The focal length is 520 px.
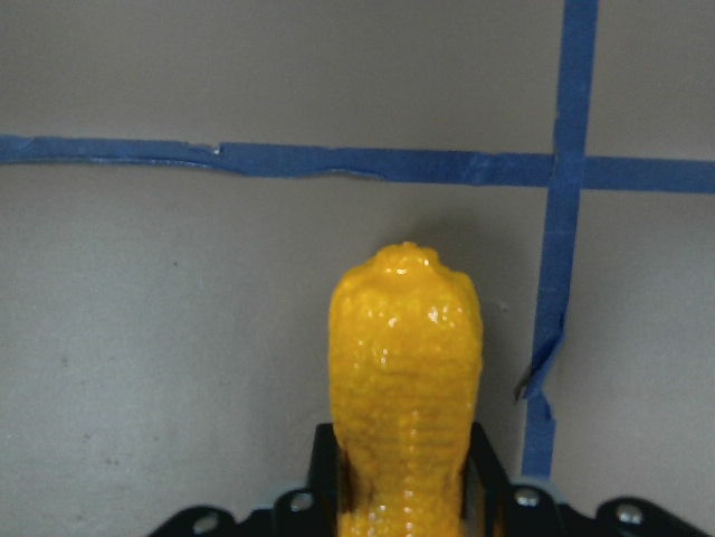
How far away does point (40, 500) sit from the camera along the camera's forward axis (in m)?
0.18

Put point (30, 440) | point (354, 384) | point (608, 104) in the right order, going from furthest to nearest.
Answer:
point (30, 440) > point (608, 104) > point (354, 384)

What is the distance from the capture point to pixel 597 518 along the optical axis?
4.33 inches

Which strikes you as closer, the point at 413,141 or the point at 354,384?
the point at 354,384

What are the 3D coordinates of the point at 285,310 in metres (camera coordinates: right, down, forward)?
(-0.025, 0.014, 0.164)

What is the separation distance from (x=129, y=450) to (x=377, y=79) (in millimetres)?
144

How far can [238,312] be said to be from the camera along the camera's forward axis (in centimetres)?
16.4

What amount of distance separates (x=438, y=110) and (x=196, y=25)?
75 millimetres

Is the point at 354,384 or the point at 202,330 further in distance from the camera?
the point at 202,330

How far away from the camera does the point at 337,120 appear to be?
0.504ft

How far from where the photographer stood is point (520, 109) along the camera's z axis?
15.3cm

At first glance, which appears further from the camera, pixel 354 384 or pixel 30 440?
pixel 30 440

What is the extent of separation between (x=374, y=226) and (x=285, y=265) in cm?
3.0

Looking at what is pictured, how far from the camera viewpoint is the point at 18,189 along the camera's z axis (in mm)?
158

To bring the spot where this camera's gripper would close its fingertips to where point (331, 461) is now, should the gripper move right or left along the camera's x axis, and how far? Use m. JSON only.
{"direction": "left", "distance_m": 0.019}

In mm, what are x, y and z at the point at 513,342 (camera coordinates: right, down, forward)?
(47, 25, 164)

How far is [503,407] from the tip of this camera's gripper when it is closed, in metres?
0.04

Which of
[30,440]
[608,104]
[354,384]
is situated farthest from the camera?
[30,440]

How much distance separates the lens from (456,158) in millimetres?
155

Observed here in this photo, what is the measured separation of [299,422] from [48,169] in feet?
0.36

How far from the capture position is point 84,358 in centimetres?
16.7

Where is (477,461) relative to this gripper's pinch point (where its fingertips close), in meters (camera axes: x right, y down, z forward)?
(0.018, -0.009, -0.026)

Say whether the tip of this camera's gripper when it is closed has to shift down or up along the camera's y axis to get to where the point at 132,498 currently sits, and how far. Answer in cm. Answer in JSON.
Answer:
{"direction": "down", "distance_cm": 2.0}

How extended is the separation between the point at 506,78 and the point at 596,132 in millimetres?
31

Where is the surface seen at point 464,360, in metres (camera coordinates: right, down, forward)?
(0.025, 0.024, 0.131)

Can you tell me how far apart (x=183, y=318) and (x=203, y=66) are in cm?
7.7

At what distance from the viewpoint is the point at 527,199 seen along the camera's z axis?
0.516ft
